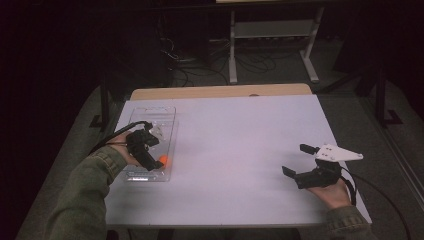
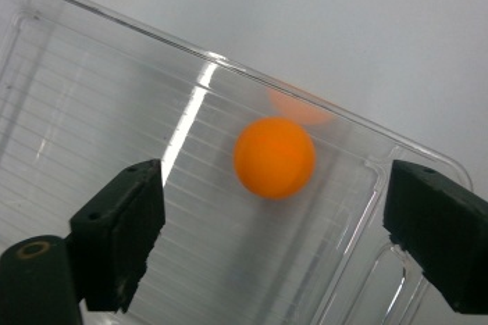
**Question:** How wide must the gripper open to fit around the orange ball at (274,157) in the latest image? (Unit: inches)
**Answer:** about 1.5 inches

